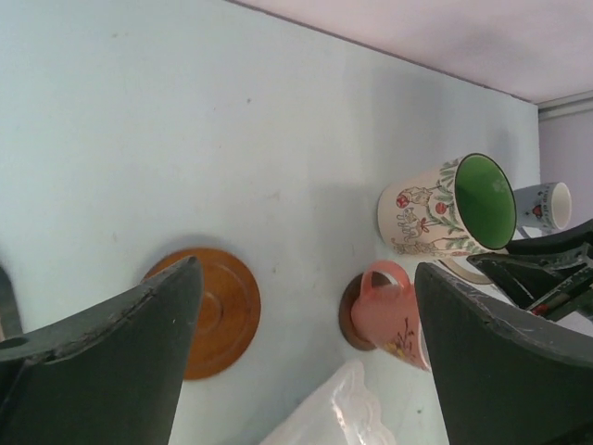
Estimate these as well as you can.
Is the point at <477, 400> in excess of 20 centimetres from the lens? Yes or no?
no
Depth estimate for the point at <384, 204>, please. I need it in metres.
It's roughly 0.460 metres from the lens.
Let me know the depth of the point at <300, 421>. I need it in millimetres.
About 382 millimetres.
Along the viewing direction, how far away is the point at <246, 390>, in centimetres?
Around 36.7 centimetres.
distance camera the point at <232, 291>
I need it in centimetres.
35.2 centimetres from the camera.
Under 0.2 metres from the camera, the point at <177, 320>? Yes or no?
yes
